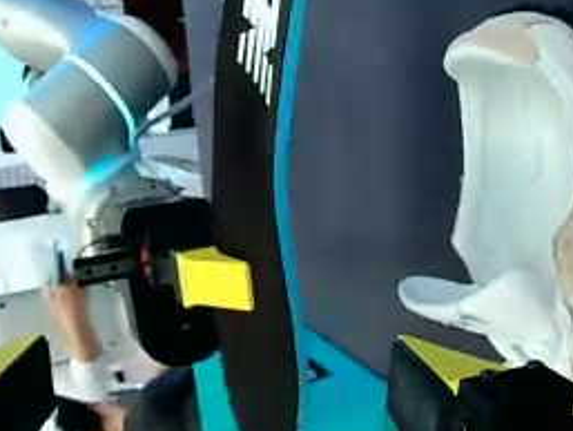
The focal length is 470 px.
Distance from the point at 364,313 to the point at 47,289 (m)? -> 0.749 m
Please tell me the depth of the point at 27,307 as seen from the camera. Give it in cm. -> 95.1 cm
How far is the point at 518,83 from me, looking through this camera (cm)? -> 22.6 cm
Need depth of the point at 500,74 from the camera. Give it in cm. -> 22.5 cm
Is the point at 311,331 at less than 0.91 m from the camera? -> yes
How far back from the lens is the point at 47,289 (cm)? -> 96.0 cm
